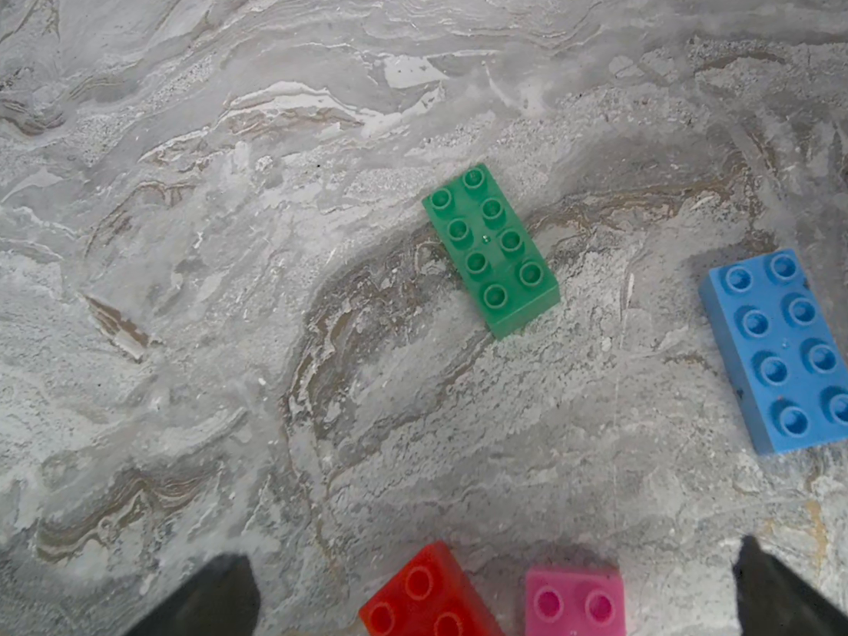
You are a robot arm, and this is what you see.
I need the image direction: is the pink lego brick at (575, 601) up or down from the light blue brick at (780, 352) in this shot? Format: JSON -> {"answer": "down"}
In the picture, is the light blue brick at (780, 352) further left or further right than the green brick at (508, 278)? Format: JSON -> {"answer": "right"}
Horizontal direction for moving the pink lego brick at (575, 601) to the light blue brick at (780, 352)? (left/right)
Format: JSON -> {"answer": "right"}
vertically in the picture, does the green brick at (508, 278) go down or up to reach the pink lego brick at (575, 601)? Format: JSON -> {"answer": "down"}
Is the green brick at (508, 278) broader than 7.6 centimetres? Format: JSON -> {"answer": false}
